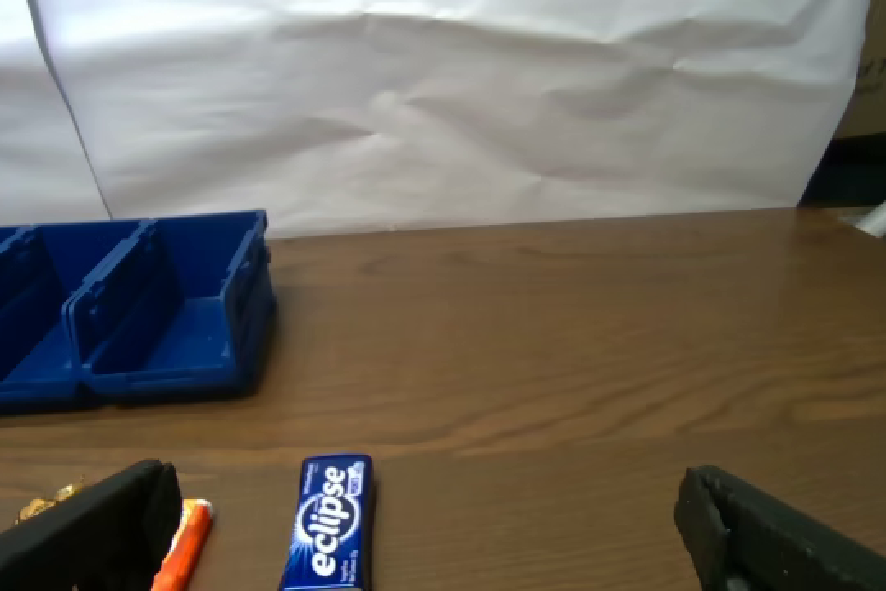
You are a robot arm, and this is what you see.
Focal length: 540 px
What is the vertical displacement of the blue pack seen at [328, 563] from the gripper axis in the end effector's frame, in cm? Reply in plain English.
Around 14.8 centimetres down, I think.
